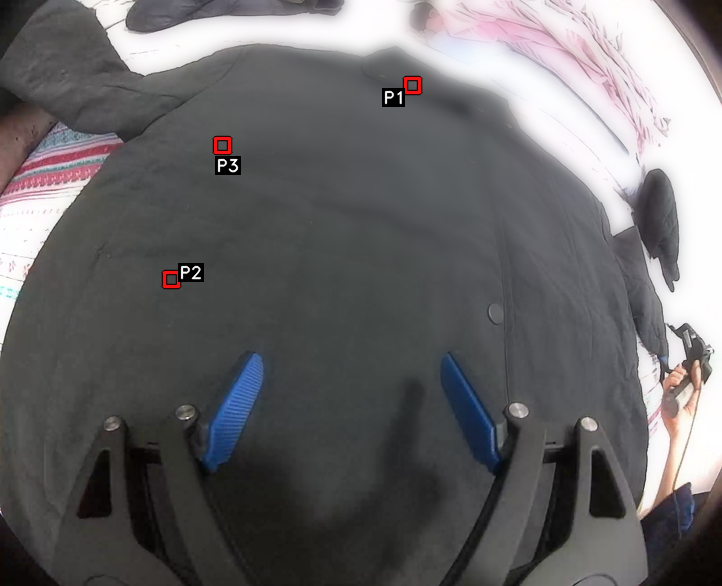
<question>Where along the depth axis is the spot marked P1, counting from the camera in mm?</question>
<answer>The spot marked P1 sits about 289mm away.</answer>
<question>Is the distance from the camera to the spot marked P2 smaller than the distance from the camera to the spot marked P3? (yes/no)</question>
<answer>Yes</answer>
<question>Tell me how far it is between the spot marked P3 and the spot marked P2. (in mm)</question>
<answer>Roughly 106mm.</answer>
